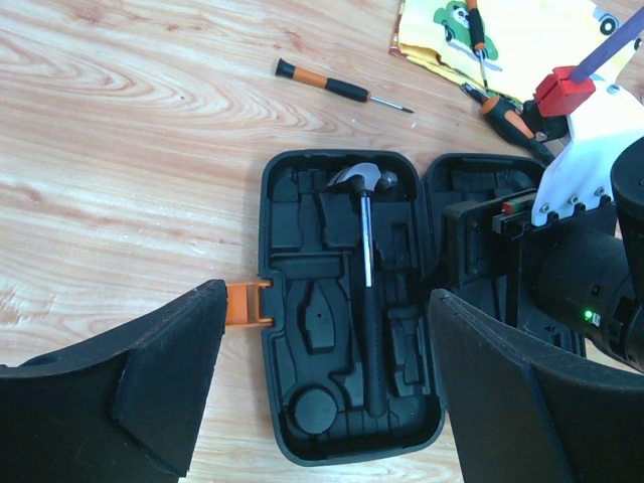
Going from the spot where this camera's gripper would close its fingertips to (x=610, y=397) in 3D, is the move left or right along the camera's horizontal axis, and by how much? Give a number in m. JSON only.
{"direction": "right", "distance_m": 0.039}

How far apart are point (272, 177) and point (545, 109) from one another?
0.674 feet

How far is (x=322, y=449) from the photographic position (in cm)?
30.7

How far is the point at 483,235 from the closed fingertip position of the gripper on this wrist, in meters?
0.121

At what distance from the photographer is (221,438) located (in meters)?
0.309

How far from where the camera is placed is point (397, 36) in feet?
1.338

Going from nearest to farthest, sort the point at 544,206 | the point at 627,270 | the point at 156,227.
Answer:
the point at 627,270 < the point at 544,206 < the point at 156,227

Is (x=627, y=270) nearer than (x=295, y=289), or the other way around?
(x=627, y=270)

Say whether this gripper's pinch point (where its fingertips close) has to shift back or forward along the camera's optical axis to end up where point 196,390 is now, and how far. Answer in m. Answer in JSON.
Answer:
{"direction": "back", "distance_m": 0.031}

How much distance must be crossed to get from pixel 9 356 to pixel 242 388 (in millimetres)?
171

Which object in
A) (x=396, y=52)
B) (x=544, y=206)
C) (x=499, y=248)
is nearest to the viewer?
(x=544, y=206)

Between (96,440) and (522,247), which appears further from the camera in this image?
(522,247)

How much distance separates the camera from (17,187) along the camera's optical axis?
0.305 m

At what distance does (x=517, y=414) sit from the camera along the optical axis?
0.078 metres

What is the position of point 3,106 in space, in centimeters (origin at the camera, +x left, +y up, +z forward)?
(26.1, 11.2, 31.2)

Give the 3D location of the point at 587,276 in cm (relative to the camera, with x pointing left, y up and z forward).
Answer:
(-13.2, -1.6, 19.9)

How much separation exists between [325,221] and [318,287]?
0.055 metres

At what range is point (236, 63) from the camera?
14.46 inches

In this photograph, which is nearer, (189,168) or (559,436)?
(559,436)

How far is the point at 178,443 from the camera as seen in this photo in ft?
0.344

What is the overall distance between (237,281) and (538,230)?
0.229m

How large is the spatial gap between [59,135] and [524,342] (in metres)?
0.368

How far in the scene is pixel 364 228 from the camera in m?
0.336

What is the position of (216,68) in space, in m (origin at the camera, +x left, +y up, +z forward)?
(0.103, 0.163, 0.362)

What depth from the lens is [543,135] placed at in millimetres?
209

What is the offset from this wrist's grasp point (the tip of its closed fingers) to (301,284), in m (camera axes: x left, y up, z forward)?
(0.022, -0.014, 0.181)

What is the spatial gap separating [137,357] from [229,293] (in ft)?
0.802
